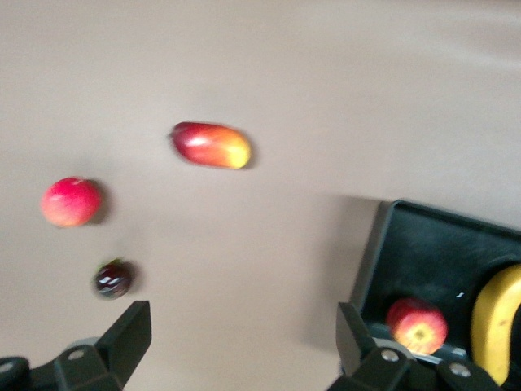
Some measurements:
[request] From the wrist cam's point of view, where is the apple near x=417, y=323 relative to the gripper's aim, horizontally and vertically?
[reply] 21.5 centimeters right and 12.5 centimeters down
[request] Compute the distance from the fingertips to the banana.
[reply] 41.7 centimeters
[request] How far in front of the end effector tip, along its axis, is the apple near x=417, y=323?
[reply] 24.2 centimeters
